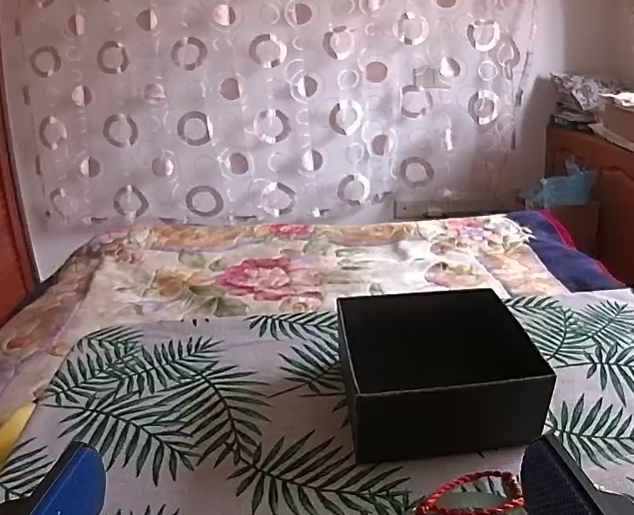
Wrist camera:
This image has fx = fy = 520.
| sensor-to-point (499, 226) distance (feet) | 5.1 |
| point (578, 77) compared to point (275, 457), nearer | point (275, 457) |
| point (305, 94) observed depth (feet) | 7.0 |
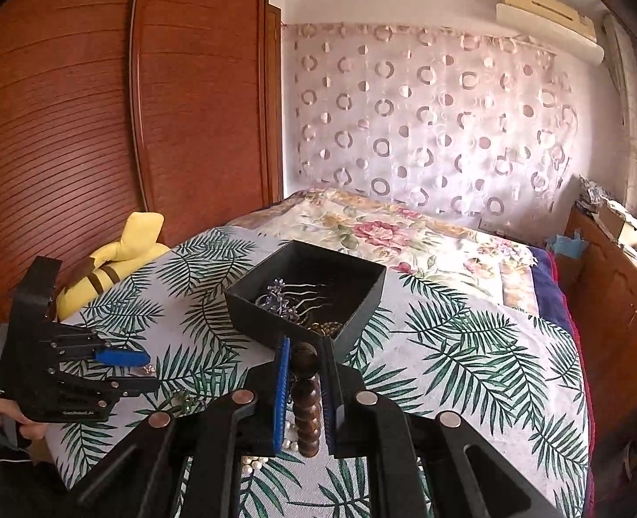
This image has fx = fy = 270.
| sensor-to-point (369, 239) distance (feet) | 3.7 |
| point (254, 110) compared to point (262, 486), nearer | point (262, 486) |
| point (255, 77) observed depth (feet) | 3.6 |
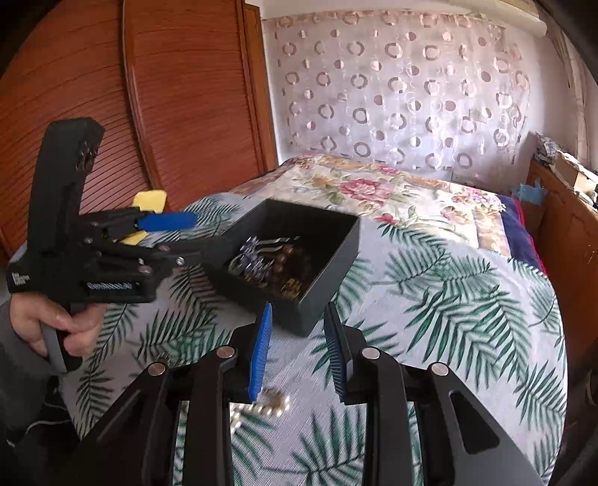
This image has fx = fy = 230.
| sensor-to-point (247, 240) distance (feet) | 0.9 |
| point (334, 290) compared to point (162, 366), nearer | point (162, 366) |
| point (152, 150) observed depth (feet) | 2.4 |
